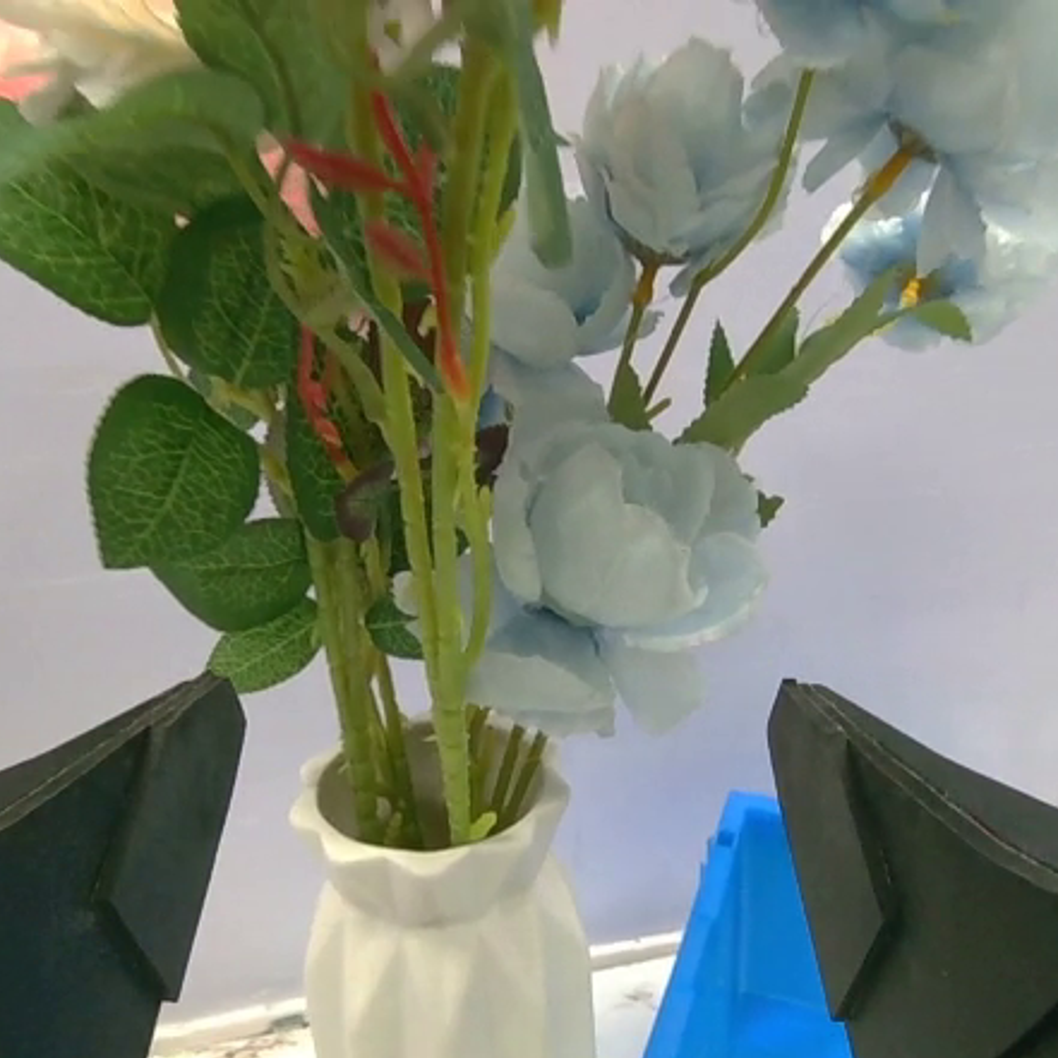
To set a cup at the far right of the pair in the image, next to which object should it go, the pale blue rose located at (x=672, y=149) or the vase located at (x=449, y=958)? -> The pale blue rose.
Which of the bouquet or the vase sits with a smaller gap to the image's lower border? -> The vase.
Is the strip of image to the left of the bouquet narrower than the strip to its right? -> Yes.
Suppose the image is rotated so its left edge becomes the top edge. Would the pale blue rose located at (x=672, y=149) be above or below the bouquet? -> Below.
